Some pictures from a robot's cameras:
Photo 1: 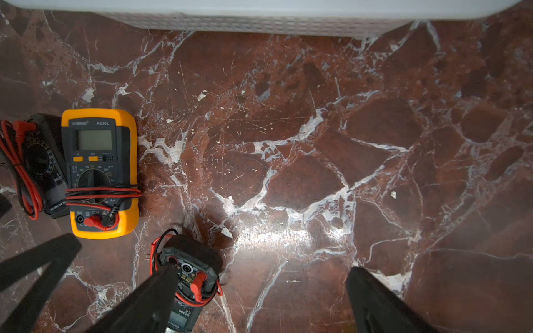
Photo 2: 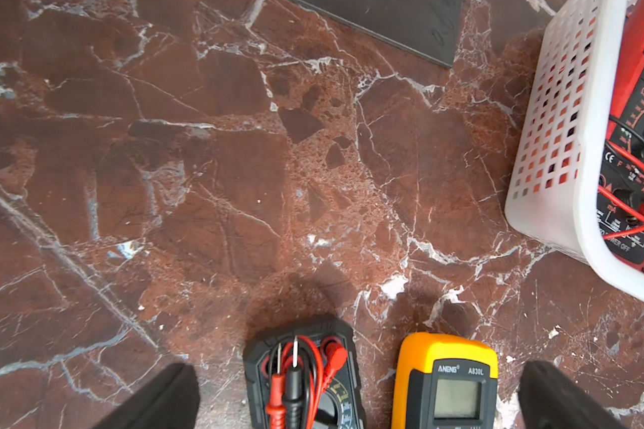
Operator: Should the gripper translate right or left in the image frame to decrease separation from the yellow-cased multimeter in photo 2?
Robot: Right.
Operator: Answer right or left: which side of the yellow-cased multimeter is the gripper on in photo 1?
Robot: Right.
